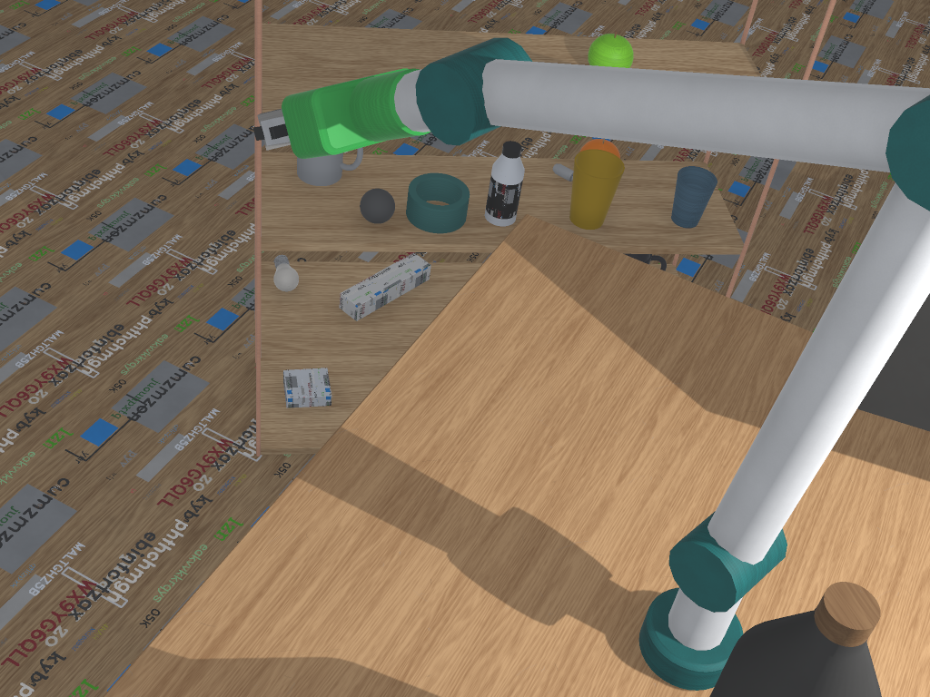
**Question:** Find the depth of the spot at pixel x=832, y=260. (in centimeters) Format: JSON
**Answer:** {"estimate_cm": 288}

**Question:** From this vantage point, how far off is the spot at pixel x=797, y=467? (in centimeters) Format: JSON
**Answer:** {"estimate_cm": 77}

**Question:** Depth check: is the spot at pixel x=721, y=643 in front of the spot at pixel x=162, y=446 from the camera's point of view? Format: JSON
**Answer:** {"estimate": true}

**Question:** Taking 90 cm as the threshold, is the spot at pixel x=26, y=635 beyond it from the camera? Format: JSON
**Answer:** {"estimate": true}

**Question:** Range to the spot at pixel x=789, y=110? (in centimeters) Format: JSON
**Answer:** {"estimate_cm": 66}

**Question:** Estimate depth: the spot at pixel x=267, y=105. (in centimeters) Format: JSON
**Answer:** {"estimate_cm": 173}

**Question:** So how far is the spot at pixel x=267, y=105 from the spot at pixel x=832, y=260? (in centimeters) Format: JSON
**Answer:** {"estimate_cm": 163}

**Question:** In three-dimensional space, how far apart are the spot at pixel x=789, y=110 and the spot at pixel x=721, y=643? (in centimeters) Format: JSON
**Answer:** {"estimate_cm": 46}

